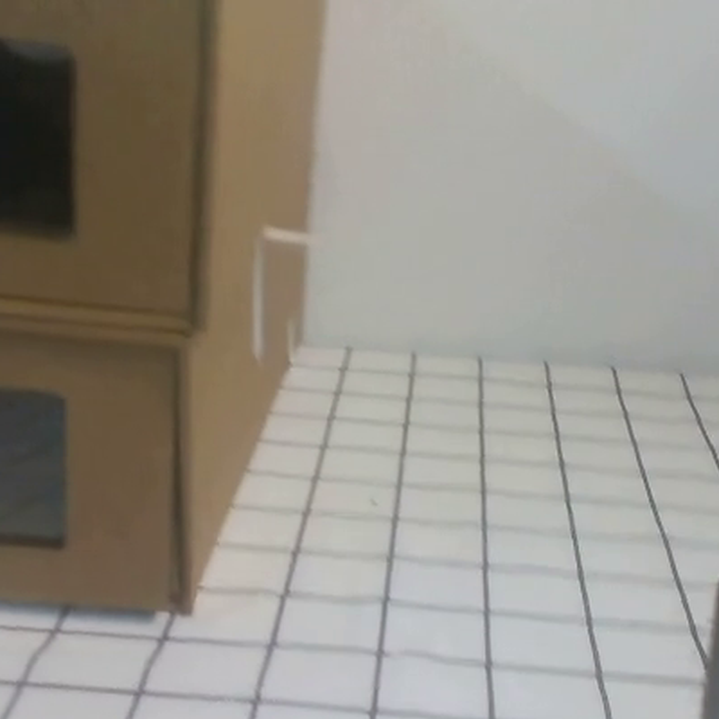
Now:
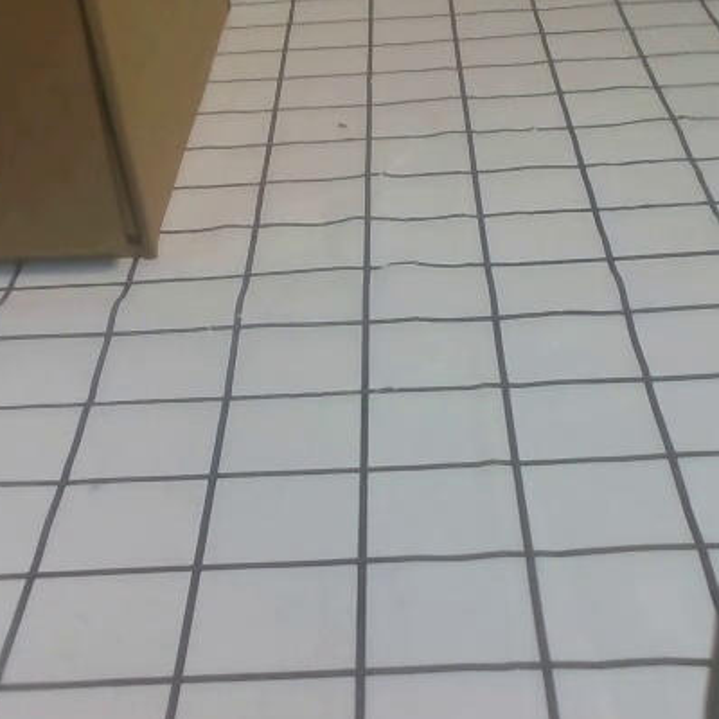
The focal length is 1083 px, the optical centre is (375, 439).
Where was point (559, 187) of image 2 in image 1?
[559, 593]
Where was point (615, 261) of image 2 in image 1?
[603, 677]
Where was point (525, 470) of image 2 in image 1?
out of view
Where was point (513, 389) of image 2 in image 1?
out of view
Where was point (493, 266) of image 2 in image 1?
[493, 668]
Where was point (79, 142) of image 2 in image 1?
[144, 517]
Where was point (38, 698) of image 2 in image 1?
out of view
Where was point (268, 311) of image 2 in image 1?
[286, 688]
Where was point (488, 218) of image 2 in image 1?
[493, 616]
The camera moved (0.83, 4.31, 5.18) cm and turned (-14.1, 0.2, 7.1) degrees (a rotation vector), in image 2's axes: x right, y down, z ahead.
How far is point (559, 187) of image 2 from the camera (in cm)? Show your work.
In image 1: (559, 593)
Lens distortion: small
Without the rotation = (559, 593) rotated by (14.1, -0.2, -7.1) degrees = (556, 302)
Disparity in y = 302 - 187 = 115 px
Pixels from centre = 302 - 439 = -137 px
Depth = (focal length * move down - pixels from centre * move ahead) / disparity = (1083 * 4.31 - (-137) * 5.18) / 115 = (4667.73 - (-709.66)) / 115 = 5377.39 / 115 = 46.8 cm
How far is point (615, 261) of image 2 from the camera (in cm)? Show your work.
In image 1: (603, 677)
Lens distortion: small
Without the rotation = (603, 677) rotated by (14.1, -0.2, -7.1) degrees = (605, 378)
Disparity in y = 378 - 261 = 117 px
Pixels from centre = 378 - 439 = -61 px
Depth = (focal length * move down - pixels from centre * move ahead) / disparity = (1083 * 4.31 - (-61) * 5.18) / 117 = (4667.73 - (-315.98)) / 117 = 4983.71 / 117 = 42.6 cm
